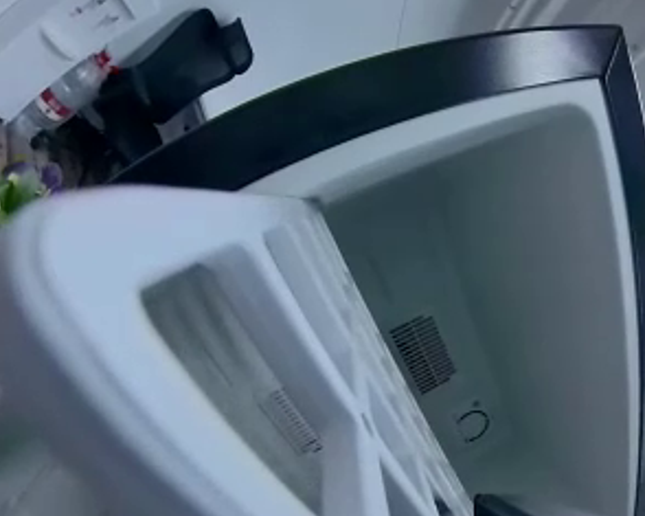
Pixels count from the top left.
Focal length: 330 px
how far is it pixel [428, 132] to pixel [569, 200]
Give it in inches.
3.2 in
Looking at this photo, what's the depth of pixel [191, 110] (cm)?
216.4 cm
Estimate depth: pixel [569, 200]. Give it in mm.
124 mm
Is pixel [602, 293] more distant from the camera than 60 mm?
yes
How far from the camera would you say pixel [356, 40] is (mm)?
2339 mm
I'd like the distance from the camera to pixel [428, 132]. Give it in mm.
97 mm
